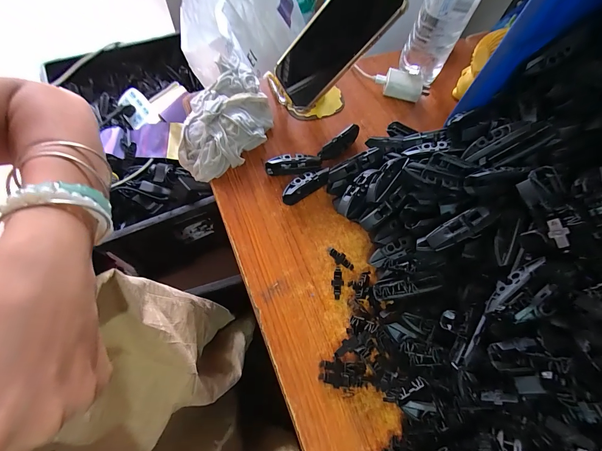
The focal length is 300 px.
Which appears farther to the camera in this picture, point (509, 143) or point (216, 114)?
point (216, 114)

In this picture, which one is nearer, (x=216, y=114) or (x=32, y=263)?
(x=32, y=263)

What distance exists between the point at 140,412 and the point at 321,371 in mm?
185

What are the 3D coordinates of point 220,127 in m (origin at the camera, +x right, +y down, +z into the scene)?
(-0.101, -0.123, 0.379)

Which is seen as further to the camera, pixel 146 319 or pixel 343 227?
pixel 343 227

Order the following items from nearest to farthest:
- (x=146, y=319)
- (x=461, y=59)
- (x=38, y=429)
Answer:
(x=38, y=429), (x=146, y=319), (x=461, y=59)

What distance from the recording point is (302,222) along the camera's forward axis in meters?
0.366

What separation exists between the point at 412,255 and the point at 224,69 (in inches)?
13.59

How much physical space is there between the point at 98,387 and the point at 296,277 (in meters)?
0.203

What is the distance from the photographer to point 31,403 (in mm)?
133

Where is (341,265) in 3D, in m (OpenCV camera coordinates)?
(0.046, 0.045, 0.346)

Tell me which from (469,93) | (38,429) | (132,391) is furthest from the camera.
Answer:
(469,93)

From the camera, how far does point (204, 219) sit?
0.735m

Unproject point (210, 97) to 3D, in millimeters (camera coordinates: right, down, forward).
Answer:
(-117, -166, 393)

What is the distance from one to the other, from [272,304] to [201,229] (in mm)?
532

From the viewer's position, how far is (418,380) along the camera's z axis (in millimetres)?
288

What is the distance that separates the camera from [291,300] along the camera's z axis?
32.5cm

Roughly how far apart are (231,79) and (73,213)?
0.945 ft

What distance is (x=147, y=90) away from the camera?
87.3 cm

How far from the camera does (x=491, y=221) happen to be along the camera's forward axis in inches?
11.54

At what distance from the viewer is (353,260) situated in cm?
35.1

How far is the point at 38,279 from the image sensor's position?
0.491 ft
